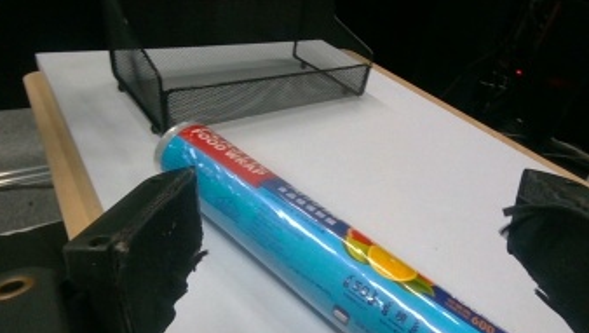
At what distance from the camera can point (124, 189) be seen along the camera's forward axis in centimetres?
34.2

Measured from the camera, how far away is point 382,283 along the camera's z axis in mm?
219

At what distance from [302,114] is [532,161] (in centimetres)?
31.8

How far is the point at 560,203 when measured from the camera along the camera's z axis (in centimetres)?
7.2

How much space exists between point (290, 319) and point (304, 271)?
4.2 cm

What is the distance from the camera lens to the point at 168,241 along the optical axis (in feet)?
0.237

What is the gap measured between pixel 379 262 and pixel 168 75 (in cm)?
43.0

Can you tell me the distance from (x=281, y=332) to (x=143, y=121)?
0.977ft

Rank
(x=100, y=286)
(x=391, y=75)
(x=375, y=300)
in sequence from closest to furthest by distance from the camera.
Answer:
(x=100, y=286)
(x=375, y=300)
(x=391, y=75)

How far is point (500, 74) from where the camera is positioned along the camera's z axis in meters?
1.891

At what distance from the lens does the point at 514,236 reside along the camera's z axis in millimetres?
82

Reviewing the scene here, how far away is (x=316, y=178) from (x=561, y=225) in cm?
32.5

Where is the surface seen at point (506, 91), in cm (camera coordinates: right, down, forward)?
(112.5, -39.8, 194.2)

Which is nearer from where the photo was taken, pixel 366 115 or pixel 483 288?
pixel 483 288

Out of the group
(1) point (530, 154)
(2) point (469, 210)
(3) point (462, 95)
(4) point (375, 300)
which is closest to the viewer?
(4) point (375, 300)

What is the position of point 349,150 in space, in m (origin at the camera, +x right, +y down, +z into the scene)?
(0.066, -0.019, 0.450)

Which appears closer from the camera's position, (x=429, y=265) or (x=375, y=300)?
(x=375, y=300)

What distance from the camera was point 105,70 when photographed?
530 millimetres

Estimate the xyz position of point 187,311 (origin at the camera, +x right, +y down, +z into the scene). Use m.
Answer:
(-0.070, 0.096, 0.254)

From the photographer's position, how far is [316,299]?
0.241m

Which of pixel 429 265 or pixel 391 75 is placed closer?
pixel 429 265

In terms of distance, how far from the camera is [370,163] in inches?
17.12

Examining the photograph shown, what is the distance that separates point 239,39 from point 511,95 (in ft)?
6.159
